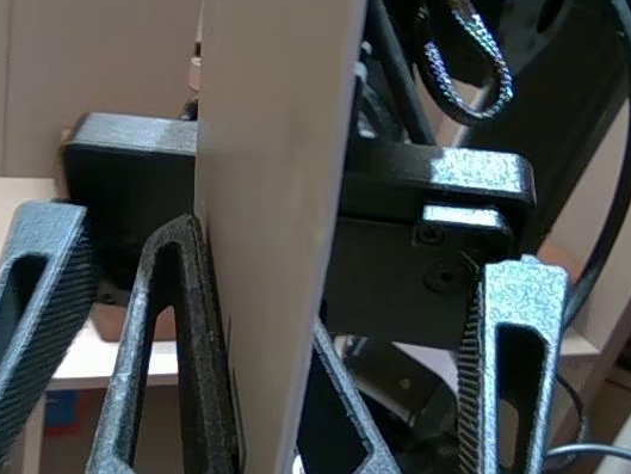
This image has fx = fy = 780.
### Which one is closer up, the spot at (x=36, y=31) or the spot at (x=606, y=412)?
spot at (x=36, y=31)

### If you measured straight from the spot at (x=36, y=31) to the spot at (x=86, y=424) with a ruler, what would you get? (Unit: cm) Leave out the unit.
62

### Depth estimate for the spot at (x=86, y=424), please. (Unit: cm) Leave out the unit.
122

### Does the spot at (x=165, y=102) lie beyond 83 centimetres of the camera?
yes

